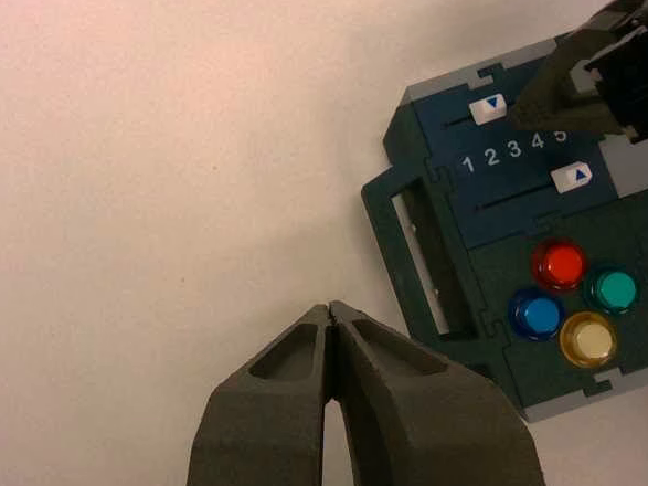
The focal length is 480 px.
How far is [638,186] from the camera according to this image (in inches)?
11.90

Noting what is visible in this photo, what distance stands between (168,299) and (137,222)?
0.069m

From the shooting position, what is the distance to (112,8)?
400 millimetres

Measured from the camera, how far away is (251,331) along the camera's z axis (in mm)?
379

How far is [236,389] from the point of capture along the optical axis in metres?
0.082

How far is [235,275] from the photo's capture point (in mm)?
383

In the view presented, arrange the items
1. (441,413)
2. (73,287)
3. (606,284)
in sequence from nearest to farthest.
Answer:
1. (441,413)
2. (606,284)
3. (73,287)

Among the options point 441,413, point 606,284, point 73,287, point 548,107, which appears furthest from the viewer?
point 73,287

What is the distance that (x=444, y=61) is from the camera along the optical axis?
397 mm

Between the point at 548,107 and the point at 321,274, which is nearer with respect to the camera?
the point at 548,107

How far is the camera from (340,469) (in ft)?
1.212

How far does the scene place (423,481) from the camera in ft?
0.230

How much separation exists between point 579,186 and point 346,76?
19.8cm

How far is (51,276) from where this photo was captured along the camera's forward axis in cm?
38.2

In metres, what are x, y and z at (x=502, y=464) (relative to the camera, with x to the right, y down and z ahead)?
(0.026, 0.032, 0.071)

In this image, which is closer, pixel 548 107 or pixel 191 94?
pixel 548 107

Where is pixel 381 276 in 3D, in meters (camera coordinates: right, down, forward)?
(0.045, 0.027, 0.383)

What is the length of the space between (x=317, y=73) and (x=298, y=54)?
0.023 meters

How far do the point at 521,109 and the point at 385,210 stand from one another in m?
0.096

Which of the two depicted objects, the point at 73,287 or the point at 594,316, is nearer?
the point at 594,316

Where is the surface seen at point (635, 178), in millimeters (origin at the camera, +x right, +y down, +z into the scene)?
(191, -40, 303)

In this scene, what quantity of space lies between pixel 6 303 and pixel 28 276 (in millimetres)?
28

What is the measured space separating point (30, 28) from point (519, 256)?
435 mm
